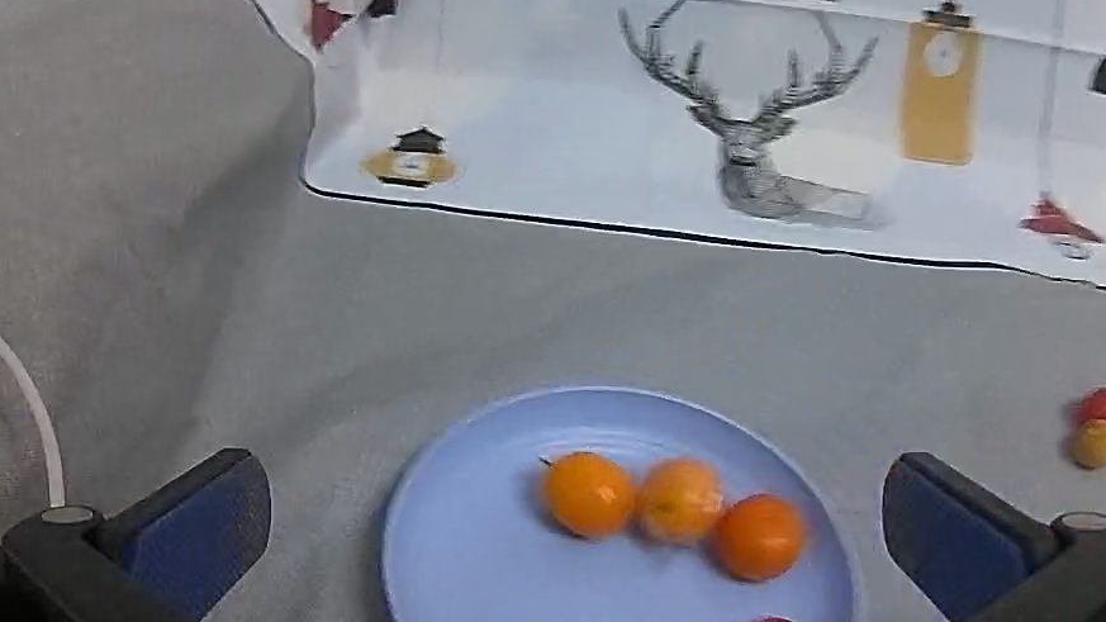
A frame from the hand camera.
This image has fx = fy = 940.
**Suppose you trimmed away the right half of the picture. Would most of the orange located at (x=760, y=537) remain?
[A] yes
[B] no**
B

**A crop window starts centred on the image; to bring it closer to the orange located at (x=760, y=537), should it slide right or left?
[A] left
[B] right**
B

